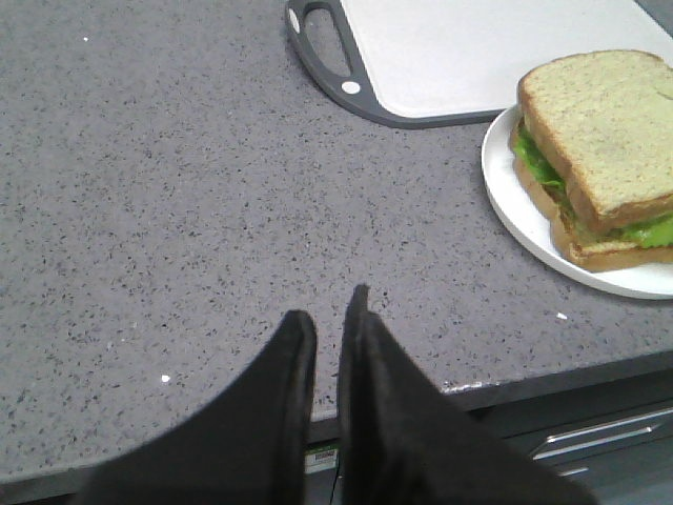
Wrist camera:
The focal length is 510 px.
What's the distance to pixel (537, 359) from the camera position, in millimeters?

288 mm.

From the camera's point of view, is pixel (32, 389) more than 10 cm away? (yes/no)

Yes.

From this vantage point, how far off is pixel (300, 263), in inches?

12.6 in.

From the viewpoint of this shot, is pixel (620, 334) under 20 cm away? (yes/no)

No.

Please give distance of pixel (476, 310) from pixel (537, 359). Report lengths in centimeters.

4.1 cm.

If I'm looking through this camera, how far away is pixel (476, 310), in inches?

12.0 in.

